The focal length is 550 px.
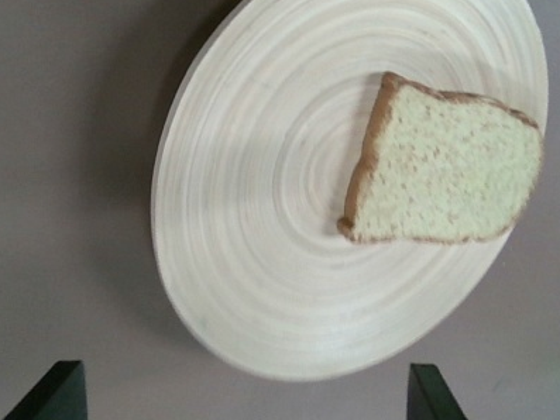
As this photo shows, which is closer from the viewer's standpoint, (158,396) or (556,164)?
(158,396)

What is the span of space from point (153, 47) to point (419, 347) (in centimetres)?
37.8

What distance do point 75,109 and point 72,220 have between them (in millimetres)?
65

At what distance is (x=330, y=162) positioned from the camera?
0.37m

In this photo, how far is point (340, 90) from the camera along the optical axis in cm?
34.7

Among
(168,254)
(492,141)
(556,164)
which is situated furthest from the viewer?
(556,164)

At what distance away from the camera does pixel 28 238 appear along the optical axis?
30.4 cm

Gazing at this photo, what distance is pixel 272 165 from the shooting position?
1.134 feet

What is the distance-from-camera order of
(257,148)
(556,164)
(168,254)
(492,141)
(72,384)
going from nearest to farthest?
(72,384)
(168,254)
(257,148)
(492,141)
(556,164)

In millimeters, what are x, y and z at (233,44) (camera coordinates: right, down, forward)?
(-23, -83, 271)

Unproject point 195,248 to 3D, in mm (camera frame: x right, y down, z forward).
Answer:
(-50, 22, 322)

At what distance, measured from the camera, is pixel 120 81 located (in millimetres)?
293

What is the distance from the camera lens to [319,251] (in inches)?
15.55

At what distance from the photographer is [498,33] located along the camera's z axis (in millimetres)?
362

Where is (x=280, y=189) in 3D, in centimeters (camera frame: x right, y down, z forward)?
(0.0, -1.4, 35.7)

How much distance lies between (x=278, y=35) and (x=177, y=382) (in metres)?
0.26

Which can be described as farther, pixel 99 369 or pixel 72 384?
pixel 99 369

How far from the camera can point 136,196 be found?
32.6cm

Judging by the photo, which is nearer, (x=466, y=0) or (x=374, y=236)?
(x=466, y=0)

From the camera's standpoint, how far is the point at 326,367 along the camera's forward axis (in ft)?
1.34

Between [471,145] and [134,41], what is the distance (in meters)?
0.24

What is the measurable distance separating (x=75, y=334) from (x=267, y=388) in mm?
172

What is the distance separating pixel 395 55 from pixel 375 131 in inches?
2.00
